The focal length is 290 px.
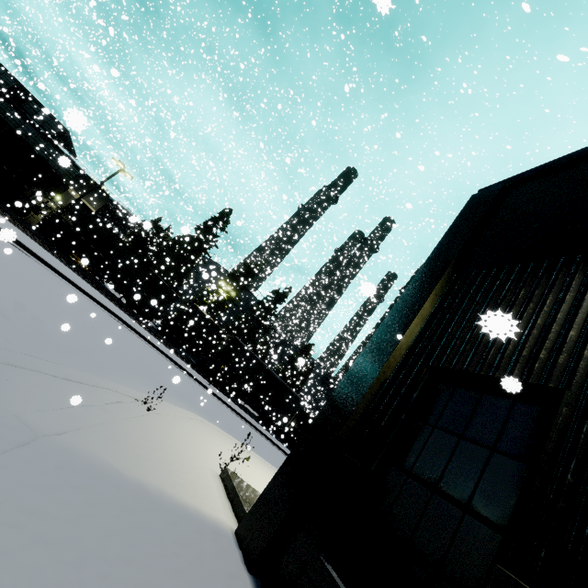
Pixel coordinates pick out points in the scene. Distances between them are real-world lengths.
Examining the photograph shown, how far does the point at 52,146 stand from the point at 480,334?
42563 mm

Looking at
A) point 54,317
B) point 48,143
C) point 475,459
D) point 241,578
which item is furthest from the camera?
point 48,143

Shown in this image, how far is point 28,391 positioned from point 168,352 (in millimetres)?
20951

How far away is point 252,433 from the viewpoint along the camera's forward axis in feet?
67.2

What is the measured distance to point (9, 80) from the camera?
32.7 metres

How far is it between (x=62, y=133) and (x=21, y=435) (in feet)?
147

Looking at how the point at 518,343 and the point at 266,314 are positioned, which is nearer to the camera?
the point at 518,343

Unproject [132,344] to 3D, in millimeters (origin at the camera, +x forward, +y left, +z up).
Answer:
(14234, 7807, -2424)

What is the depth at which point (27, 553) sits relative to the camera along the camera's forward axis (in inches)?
65.8

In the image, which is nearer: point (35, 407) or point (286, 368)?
point (35, 407)

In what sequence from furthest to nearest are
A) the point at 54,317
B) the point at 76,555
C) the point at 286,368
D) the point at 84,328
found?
the point at 286,368 > the point at 84,328 > the point at 54,317 > the point at 76,555

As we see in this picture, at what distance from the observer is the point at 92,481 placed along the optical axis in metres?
2.63

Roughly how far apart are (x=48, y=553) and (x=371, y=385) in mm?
3579

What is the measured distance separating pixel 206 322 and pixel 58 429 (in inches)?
1221

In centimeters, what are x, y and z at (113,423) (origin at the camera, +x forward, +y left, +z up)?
(402, 247, -176)

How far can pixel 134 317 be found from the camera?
25594 millimetres

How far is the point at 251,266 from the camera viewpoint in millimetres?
40781

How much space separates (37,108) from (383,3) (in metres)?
48.0

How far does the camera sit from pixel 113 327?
1409cm

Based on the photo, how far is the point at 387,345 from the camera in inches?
183

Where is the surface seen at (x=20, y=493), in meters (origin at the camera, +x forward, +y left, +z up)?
(1.98, 1.84, -1.35)

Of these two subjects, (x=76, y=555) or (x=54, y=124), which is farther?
(x=54, y=124)

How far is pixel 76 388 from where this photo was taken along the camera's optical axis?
4109mm
